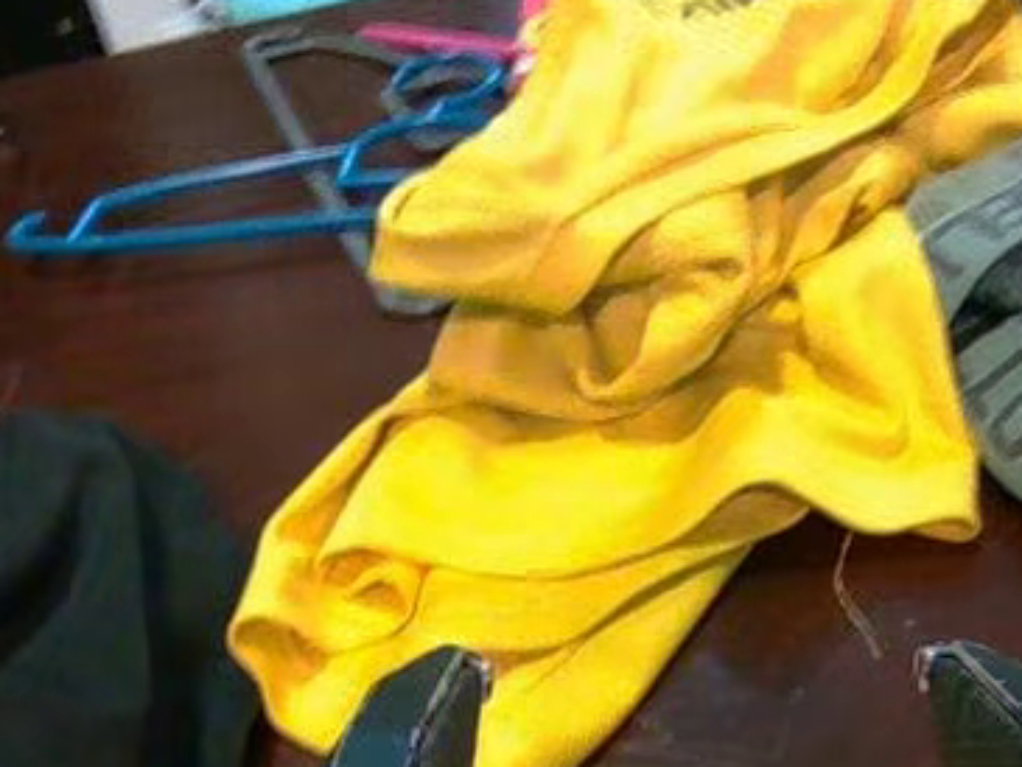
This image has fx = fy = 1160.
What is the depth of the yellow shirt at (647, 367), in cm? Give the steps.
Physical size ≈ 18.8 cm
Edge pixels: (376, 268), (973, 486)
Apparent size = √((973 - 376)² + (486 - 268)²) = 636 px
Distance from the camera = focal length × physical size / apparent size = 1160 × 18.8 / 636 = 34.3 cm
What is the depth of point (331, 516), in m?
0.35
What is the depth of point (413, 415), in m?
0.38
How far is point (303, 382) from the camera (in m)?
0.43
